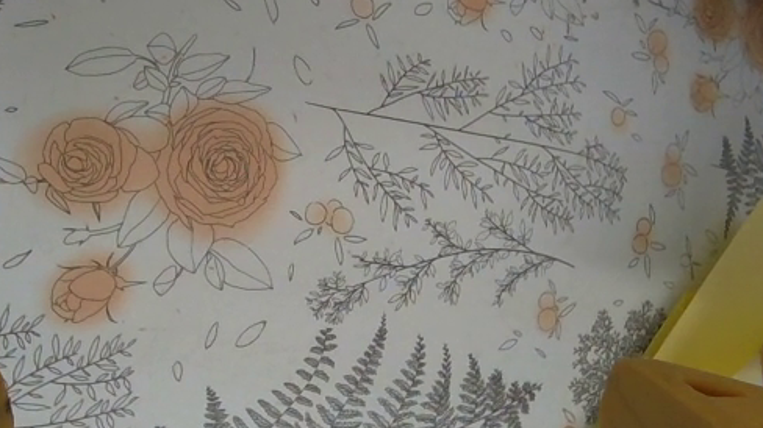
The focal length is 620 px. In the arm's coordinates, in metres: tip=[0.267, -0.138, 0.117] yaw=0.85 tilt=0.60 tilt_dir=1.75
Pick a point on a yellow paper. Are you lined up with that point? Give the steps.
Yellow paper: pixel (716, 328)
Going straight down, the gripper lands at: (167, 284)
Gap right in the picture ≈ 0.251 m
Gap up in the picture ≈ -0.042 m
Picture right, in the arm's axes = (cos(yaw), sin(yaw)) = (cos(0.85), sin(0.85)) = (0.660, 0.751)
Picture up, in the arm's axes = (-sin(yaw), cos(yaw)) = (-0.751, 0.660)
Move = gap right × picture right + gap up × picture up = 0.251 × (0.660, 0.751) + (-0.042) × (-0.751, 0.660) = (0.197, 0.161) m
New position = tip + move = (0.267, -0.138) + (0.197, 0.161) = (0.464, 0.023) m
Length of the move = √(0.197² + 0.161²) = 0.254 m
Lined up (within 0.02 m)? 0.254 ≥ 0.02, so no
